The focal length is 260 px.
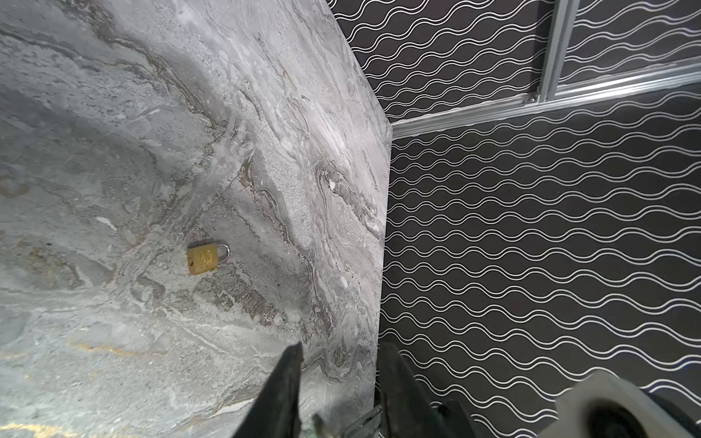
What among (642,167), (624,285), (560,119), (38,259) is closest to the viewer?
(38,259)

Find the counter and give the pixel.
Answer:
[202, 258]

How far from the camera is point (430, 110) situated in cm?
76.8

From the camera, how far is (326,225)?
459 mm

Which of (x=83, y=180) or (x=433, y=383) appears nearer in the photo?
(x=83, y=180)

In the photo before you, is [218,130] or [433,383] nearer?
[218,130]

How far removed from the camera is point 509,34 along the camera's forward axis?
545 mm

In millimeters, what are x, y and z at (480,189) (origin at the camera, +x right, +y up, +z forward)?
(338, 74, 687)

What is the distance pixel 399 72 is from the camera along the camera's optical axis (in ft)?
2.160

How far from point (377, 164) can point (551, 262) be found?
43.5cm

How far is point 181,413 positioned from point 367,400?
445 millimetres

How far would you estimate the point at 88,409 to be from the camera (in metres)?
0.180

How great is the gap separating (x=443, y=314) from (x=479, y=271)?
5.09 inches

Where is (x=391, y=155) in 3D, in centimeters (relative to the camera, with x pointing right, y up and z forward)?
(13.3, 19.9, 85.8)

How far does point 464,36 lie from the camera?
0.559 meters

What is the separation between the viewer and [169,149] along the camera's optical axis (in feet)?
0.746

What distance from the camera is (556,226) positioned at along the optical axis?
1.918 ft

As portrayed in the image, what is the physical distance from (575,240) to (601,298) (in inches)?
4.29
